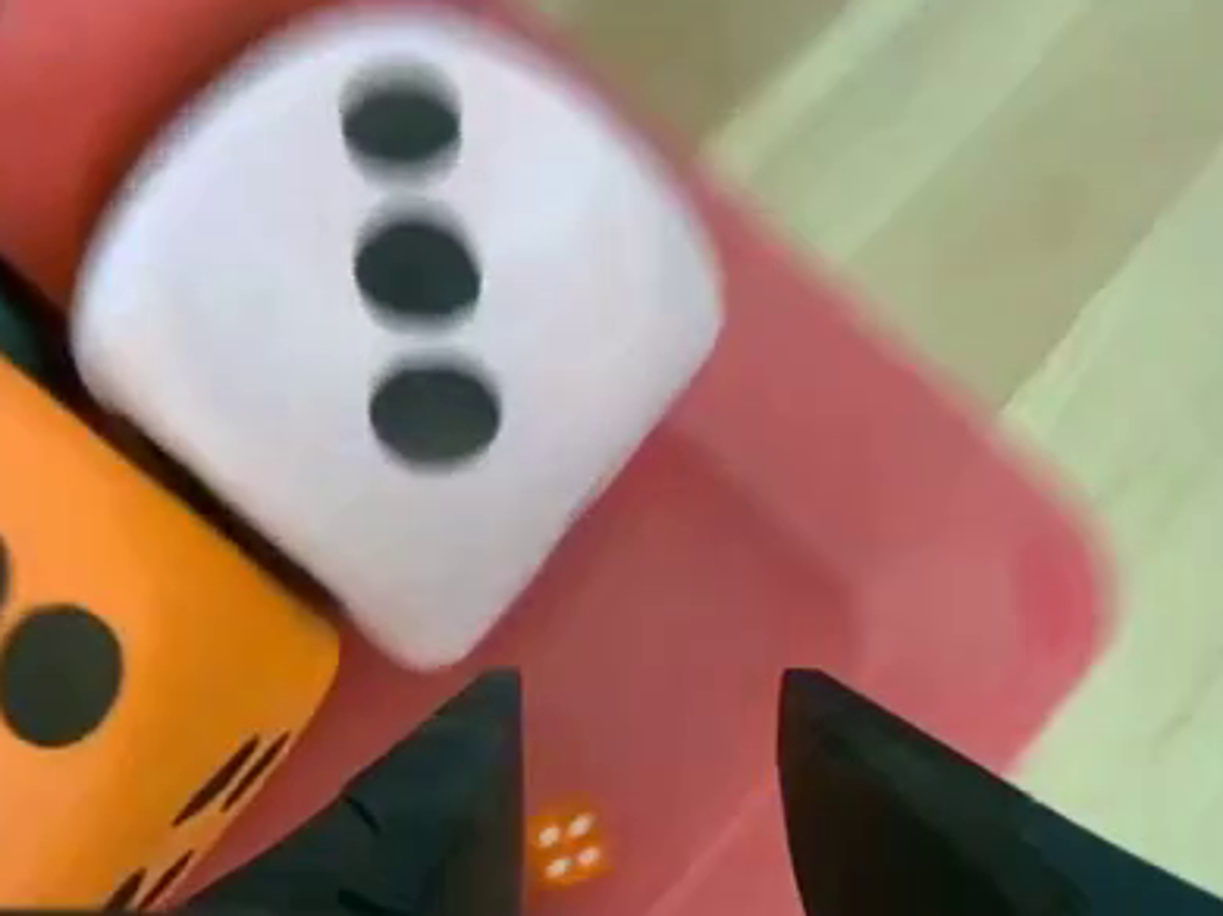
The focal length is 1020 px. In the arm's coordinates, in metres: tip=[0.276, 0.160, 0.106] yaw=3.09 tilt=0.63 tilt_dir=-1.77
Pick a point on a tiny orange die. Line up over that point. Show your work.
Tiny orange die: at (566, 848)
Where the gripper would land: (550, 767)
Gap right in the picture ~ 0.003 m
Gap up in the picture ~ -0.016 m
Picture right, in the arm's axes = (cos(yaw), sin(yaw)) = (cos(3.09), sin(3.09)) = (-0.999, 0.052)
Picture up, in the arm's axes = (-sin(yaw), cos(yaw)) = (-0.052, -0.999)
Move = gap right * picture right + gap up * picture up = 0.003 * (-0.999, 0.052) + (-0.016) * (-0.052, -0.999) = (-0.002, 0.016) m
Goal = tip + move = (0.276, 0.160) + (-0.002, 0.016) = (0.274, 0.176) m
Distance to move = sqrt((-0.002)**2 + 0.016**2) = 0.016 m
Lined up before moving (within 0.02 m)? 0.016 < 0.02, so yes
